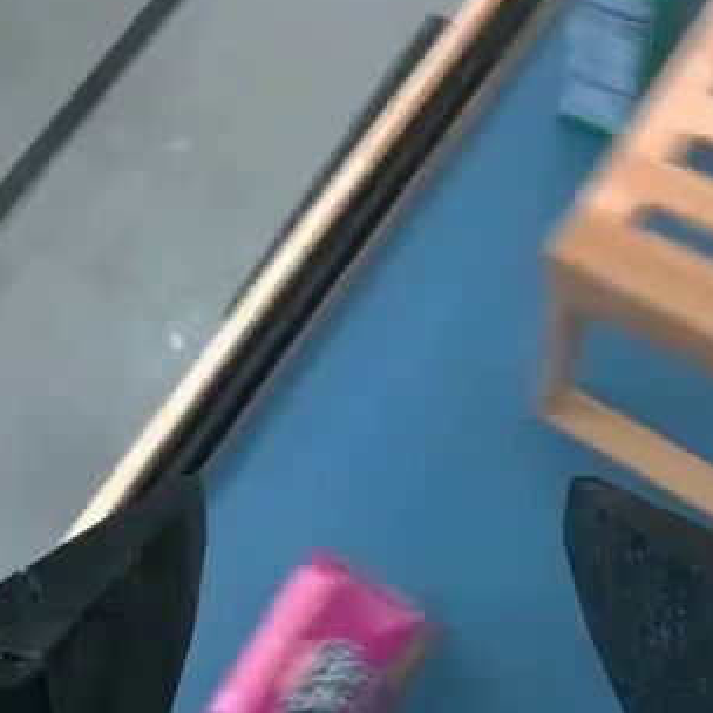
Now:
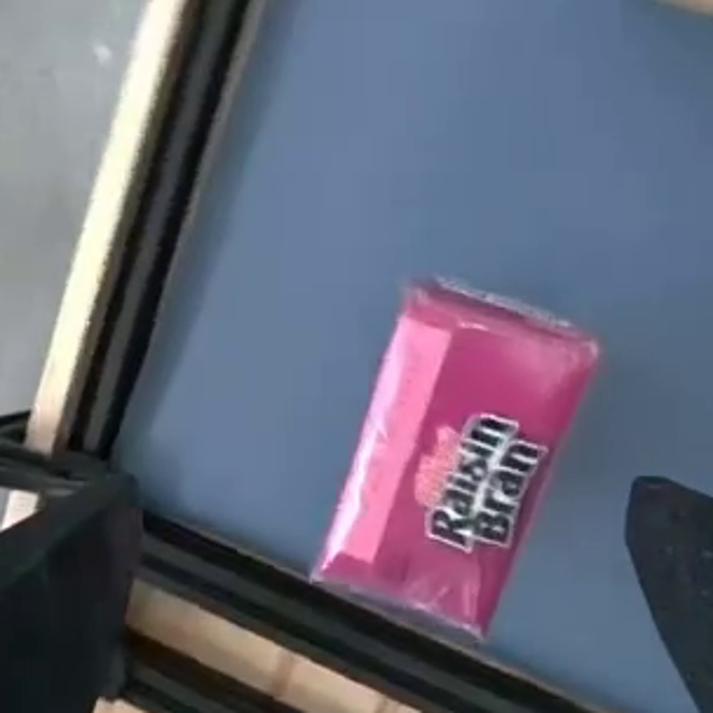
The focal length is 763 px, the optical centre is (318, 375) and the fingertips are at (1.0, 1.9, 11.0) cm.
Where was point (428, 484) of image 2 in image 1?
[289, 677]
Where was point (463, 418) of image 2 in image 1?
[325, 638]
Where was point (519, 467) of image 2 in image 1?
[352, 680]
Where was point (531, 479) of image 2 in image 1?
[360, 692]
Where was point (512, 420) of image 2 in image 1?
[355, 645]
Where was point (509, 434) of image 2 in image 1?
[350, 655]
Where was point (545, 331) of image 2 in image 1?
[389, 599]
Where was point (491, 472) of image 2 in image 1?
[332, 679]
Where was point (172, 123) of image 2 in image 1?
[208, 410]
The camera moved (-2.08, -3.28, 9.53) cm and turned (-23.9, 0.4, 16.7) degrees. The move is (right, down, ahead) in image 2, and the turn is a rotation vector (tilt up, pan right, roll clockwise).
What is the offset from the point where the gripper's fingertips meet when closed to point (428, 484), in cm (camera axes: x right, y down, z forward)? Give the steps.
In image 1: (289, 677)
Lens distortion: small
Without the rotation = (289, 677) rotated by (23.9, -0.4, -16.7) degrees = (323, 345)
Parallax in y = 345 - 484 = -139 px
Pixels from centre = 345 - 375 = -30 px
Depth = (focal length * move down - pixels from centre * move ahead) / parallax = (763 * (-3.28) - (-30) * 9.53) / (-139) = (-2502.64 - (-285.9)) / (-139) = -2216.74 / (-139) = 15.9 cm
Right of the camera = (x - centre x) * depth / focal length = (428 - 318) * 15.9 / 763 = 2.3 cm
Down from the camera = (y - centre y) * depth / focal length = (484 - 375) * 15.9 / 763 = 2.3 cm
Offset = (right, down, depth) - fingertips = (2.3, 2.3, 15.9) - (1.0, 1.9, 11.0) = (1.3, 0.4, 4.9) cm
Between the fingers? no
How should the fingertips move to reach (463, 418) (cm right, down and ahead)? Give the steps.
In image 1: (325, 638)
Lens distortion: small
Without the rotation = (325, 638) rotated by (23.9, -0.4, -16.7) degrees = (346, 303)
Parallax in x = 346 - 463 = -117 px
Pixels from centre = 346 - 318 = 28 px
Depth = (focal length * move right - pixels from centre * move ahead) / parallax = (763 * (-2.08) - 28 * 9.53) / (-117) = (-1587.04 - 266.84) / (-117) = -1853.88 / (-117) = 15.8 cm
Right of the camera = (x - centre x) * depth / focal length = (463 - 318) * 15.8 / 763 = 3.0 cm
Down from the camera = (y - centre y) * depth / focal length = (418 - 375) * 15.8 / 763 = 0.9 cm
Offset = (right, down, depth) - fingertips = (3.0, 0.9, 15.8) - (1.0, 1.9, 11.0) = (2.0, -1.0, 4.8) cm
Between the fingers? no
